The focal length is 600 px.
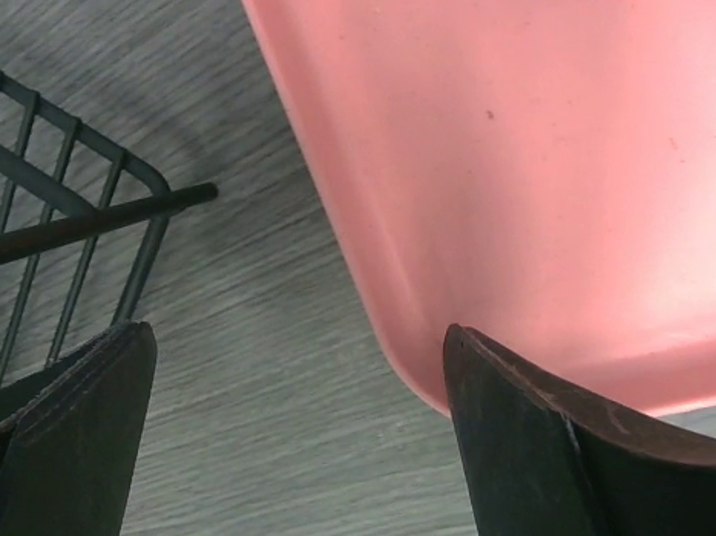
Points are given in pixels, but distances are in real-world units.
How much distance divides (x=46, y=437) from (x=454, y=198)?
0.102m

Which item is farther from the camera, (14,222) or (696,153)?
(14,222)

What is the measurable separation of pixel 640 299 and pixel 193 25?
12.9 centimetres

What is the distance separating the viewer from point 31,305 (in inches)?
7.39

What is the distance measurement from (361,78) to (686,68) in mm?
69

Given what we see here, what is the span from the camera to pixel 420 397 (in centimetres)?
15.2

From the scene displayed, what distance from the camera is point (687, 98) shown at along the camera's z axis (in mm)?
130

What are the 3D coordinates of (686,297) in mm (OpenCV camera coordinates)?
(73, 7, 140)

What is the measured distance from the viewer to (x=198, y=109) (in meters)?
0.159

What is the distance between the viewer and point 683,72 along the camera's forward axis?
0.424 ft

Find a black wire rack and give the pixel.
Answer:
[3, 245]

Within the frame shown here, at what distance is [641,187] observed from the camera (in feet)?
0.446

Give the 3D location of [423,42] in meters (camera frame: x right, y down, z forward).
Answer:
(0.015, -0.052, 0.140)

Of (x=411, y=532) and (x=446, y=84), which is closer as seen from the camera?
(x=446, y=84)

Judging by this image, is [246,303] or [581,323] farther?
[246,303]

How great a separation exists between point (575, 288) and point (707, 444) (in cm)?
6.8

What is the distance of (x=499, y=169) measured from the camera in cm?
14.3

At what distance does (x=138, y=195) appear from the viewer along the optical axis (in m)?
0.168
